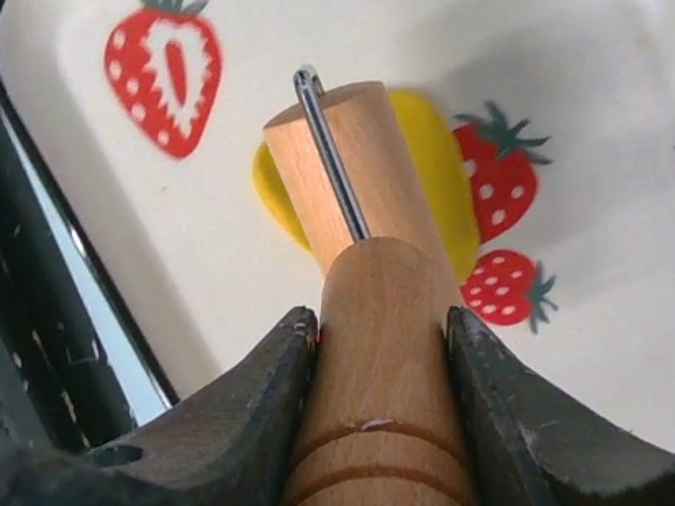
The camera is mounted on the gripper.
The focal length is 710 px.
### Let me know the depth of point x=562, y=77. Use centimeters.
roughly 28.9 centimetres

### Where along the depth axis is point x=251, y=488, counting from the camera, in centimeters?
roughly 8.4 centimetres

### How far is point x=441, y=192 from where the picture was taken, in centimeters?
roughly 28.7 centimetres

### In this picture, how far from the camera is point x=59, y=370, in centimeters?
roughly 30.8 centimetres

### Give me the range from the camera to point x=638, y=9. Use centimeters.
roughly 28.6 centimetres

### Depth estimate for point x=323, y=43, please. Use centimeters.
roughly 28.7 centimetres

### how far away is point x=251, y=488 from point x=441, y=192
Use centimeters.
roughly 21.6 centimetres

### How far into the scene is point x=479, y=248, counting from the camera, in centimeters?
roughly 29.2 centimetres

